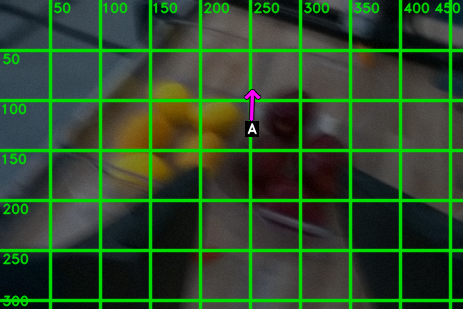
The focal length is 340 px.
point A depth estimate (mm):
496
